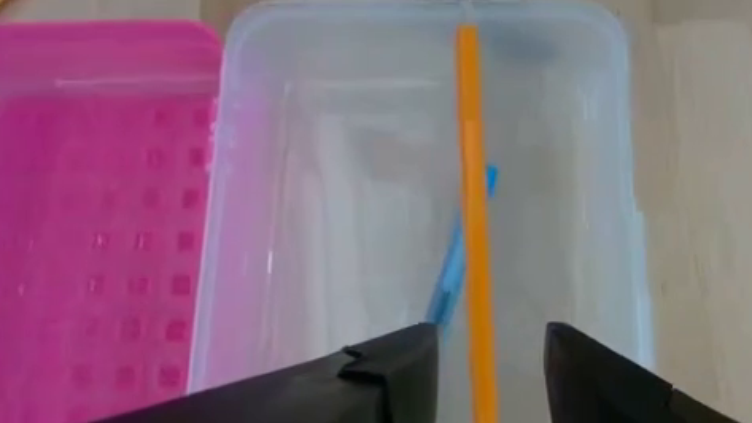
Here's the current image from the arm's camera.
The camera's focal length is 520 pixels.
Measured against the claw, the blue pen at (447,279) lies left.
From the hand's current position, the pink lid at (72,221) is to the left.
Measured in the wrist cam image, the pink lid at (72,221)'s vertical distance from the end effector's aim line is 0.1 centimetres up.
